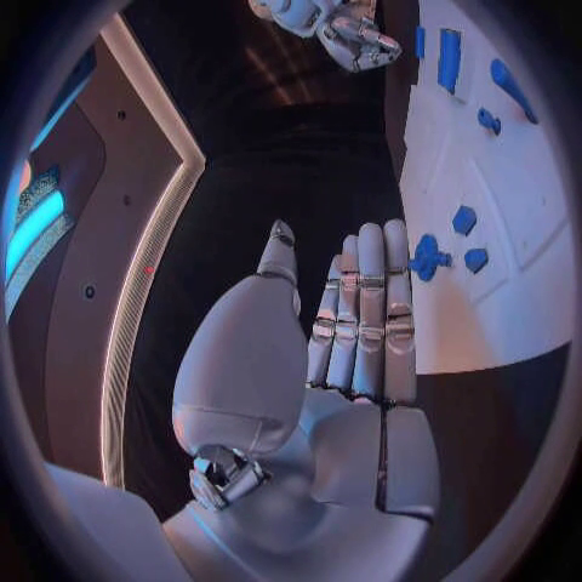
The 3D distance between the surface at [239, 269] and the surface at [171, 263] comes to seventy-five centimetres.
The distance from the camera to the surface at [171, 263] is one hundred eleven centimetres.
Between the surface at [239, 269] and the surface at [292, 147], the nearer to the camera turns out to be the surface at [239, 269].
